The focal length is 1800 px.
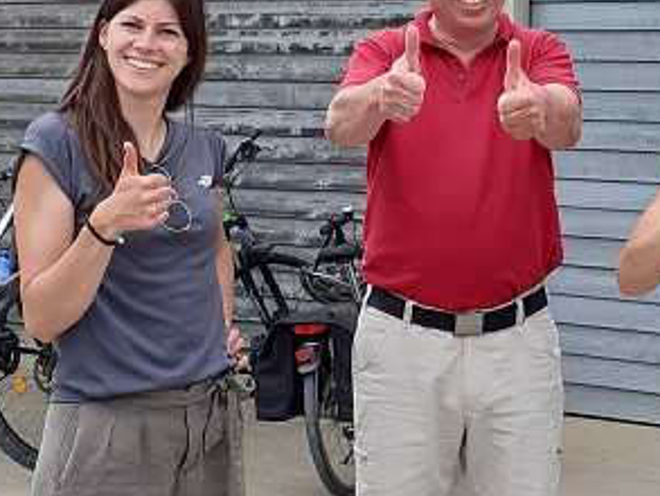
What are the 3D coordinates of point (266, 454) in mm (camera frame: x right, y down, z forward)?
(-253, 828, 7227)

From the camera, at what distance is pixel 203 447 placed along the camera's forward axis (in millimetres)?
3261

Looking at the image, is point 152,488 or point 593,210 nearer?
point 152,488

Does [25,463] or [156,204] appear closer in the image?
[156,204]

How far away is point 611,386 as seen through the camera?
7.54 m

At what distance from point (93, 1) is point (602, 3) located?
2887 mm

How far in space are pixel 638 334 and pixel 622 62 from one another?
1144 millimetres

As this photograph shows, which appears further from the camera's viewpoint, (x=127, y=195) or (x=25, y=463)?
(x=25, y=463)

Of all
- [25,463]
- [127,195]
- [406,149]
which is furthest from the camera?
[25,463]

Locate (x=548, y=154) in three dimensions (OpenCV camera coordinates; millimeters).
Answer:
(442, -189, 3623)

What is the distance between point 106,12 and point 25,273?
0.50 m

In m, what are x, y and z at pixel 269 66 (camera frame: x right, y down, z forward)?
(-0.28, -0.85, 8.50)

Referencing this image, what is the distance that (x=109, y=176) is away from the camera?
314cm

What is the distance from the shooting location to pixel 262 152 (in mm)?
8478

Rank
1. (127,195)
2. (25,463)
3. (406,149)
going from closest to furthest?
(127,195) < (406,149) < (25,463)

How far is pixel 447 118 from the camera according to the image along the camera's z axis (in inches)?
138

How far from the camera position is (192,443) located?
323 cm

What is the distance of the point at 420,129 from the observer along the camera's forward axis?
11.5ft

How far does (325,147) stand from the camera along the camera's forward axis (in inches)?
327

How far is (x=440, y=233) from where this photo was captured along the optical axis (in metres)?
3.50

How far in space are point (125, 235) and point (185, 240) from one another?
0.12 meters

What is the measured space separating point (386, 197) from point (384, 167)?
0.06 meters

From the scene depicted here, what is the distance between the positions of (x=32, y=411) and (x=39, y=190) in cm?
451
